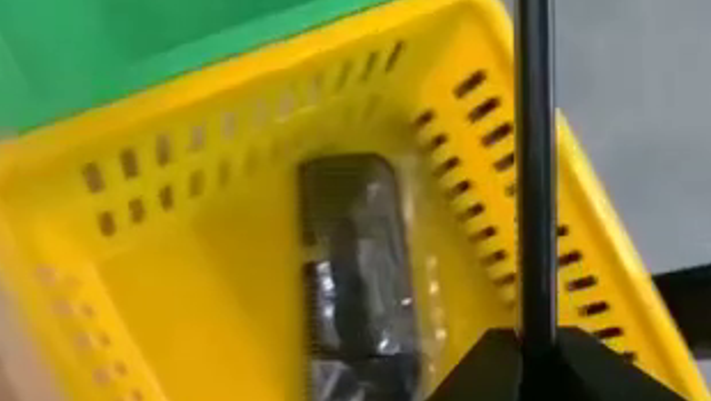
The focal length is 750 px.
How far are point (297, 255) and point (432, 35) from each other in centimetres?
6.7

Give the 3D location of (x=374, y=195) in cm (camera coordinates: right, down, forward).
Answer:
(0.6, -0.1, 19.7)

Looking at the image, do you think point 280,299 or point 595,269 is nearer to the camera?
point 595,269

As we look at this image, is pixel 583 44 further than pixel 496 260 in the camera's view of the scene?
Yes

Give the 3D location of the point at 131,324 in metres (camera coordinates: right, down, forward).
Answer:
(-0.051, 0.029, 0.182)

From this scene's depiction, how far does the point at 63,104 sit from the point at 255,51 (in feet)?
0.116

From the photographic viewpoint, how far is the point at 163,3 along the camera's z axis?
206mm

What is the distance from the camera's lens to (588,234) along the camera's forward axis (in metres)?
0.165

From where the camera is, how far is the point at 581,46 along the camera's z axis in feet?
4.203

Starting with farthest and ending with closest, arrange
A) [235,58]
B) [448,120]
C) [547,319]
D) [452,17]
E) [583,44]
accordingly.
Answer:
[583,44] → [448,120] → [452,17] → [235,58] → [547,319]

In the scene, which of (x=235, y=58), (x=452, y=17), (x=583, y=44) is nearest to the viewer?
(x=235, y=58)

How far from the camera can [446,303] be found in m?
0.202

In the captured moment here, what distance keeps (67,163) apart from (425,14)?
0.076 meters

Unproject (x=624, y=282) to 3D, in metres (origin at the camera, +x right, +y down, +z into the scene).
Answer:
(0.061, 0.019, 0.160)

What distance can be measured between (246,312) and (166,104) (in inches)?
2.65

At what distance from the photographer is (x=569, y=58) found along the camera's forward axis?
4.155 feet

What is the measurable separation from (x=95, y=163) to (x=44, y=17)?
0.226 ft

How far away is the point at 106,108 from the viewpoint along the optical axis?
13.8 centimetres

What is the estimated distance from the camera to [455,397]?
3.11 inches

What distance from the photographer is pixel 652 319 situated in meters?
0.156

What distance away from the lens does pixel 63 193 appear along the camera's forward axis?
14.8 centimetres

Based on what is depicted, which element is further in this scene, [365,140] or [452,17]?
[365,140]

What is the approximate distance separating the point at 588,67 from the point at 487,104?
1.180 meters
